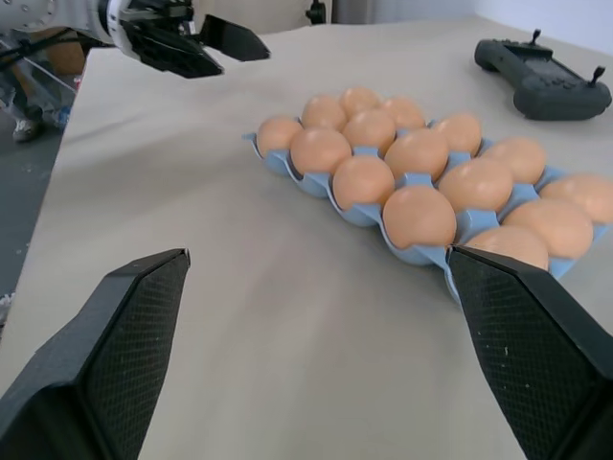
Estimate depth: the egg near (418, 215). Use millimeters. Somewhere near 228 mm.
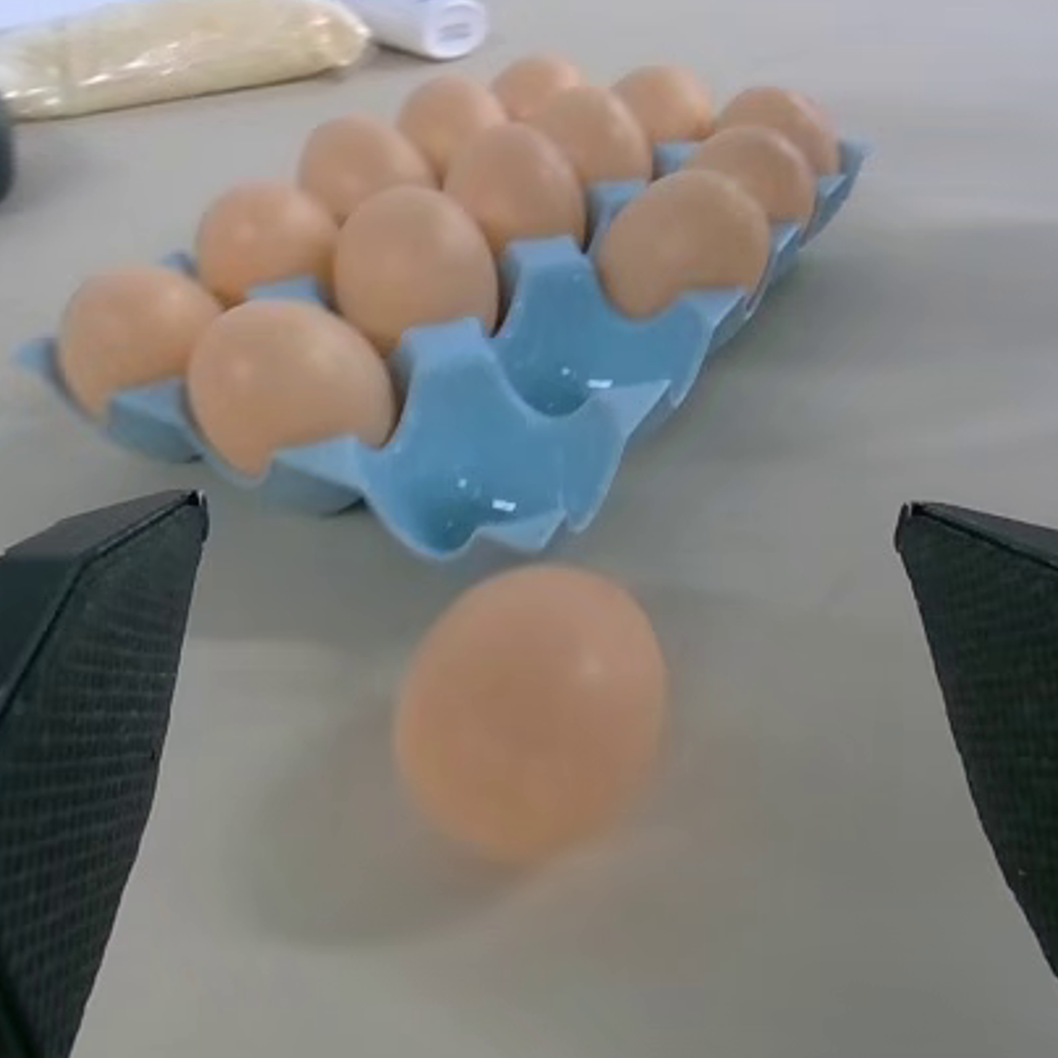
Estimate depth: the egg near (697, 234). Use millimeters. Somewhere near 246 mm.
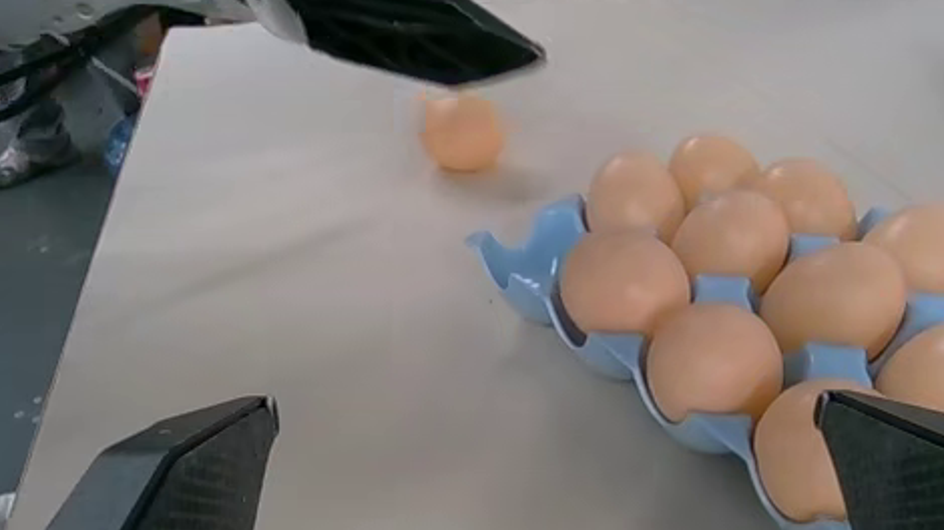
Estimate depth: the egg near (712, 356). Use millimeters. Somewhere near 243 mm.
